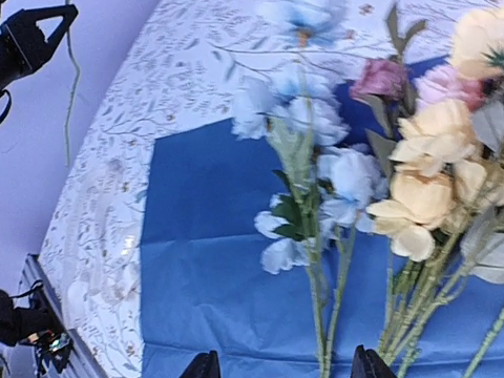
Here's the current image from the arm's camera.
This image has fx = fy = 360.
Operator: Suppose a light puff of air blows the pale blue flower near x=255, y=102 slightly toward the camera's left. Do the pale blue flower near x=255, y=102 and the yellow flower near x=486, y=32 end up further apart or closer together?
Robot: further apart
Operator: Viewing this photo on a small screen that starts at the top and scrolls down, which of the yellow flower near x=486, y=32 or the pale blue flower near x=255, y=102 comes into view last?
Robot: the pale blue flower
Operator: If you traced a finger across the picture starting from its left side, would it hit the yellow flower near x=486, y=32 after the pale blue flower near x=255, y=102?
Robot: yes
